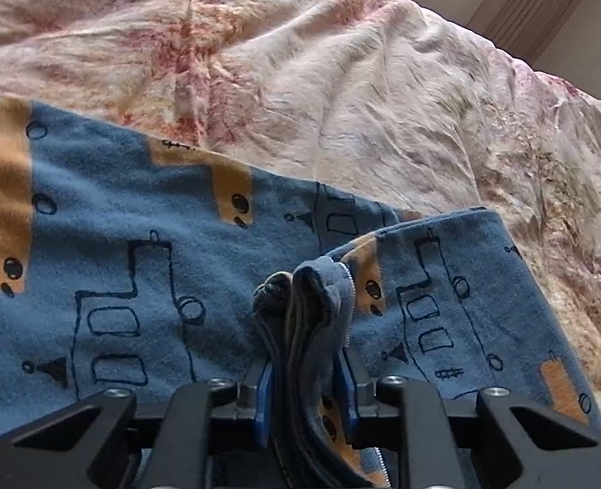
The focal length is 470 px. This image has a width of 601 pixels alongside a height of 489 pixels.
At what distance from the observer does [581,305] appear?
0.978ft

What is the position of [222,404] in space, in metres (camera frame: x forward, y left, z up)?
(0.096, 0.017, -0.034)

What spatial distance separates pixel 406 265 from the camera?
0.206m

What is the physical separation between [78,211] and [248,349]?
77mm

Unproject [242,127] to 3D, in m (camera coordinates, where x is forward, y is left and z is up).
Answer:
(0.230, 0.029, 0.059)

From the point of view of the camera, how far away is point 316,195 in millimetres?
211

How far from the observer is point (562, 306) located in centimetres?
27.3

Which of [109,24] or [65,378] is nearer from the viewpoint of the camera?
[65,378]

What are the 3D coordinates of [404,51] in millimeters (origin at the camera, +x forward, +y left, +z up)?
(382, -92, 170)

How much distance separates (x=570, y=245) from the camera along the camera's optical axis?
33.6 centimetres

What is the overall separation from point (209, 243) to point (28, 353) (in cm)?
7.8

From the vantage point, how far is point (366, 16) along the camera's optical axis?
1.306 feet

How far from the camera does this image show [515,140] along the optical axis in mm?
383

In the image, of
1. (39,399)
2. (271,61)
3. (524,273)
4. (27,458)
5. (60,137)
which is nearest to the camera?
(27,458)

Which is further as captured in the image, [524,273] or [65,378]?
[524,273]

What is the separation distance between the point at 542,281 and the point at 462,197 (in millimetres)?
79

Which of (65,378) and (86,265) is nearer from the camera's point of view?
(65,378)

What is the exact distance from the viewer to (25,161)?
153 millimetres

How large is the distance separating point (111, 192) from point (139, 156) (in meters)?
0.022

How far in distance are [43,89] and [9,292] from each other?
114 mm

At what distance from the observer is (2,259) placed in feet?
0.424

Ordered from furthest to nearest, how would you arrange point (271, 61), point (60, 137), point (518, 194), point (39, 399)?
1. point (518, 194)
2. point (271, 61)
3. point (60, 137)
4. point (39, 399)

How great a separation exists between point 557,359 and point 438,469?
16.9cm
